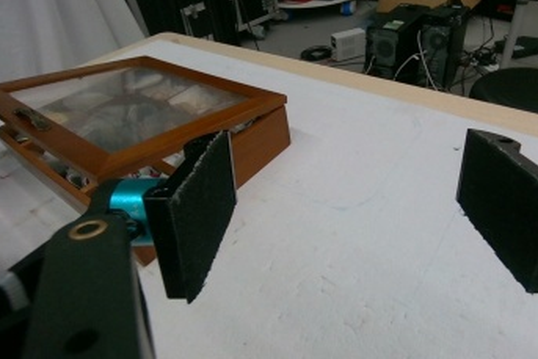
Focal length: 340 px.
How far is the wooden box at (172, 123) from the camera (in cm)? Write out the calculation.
Physical size ~ 27.2 cm
Edge pixels: (13, 149), (283, 106)
Size in pixels = sqrt((283 - 13)**2 + (149 - 106)**2) = 273 px
Depth = focal length * physical size / size in pixels = 340 * 27.2 / 273 = 33.9 cm
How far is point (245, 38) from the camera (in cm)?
253.0
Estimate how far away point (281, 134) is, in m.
0.372
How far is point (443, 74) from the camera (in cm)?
168.5
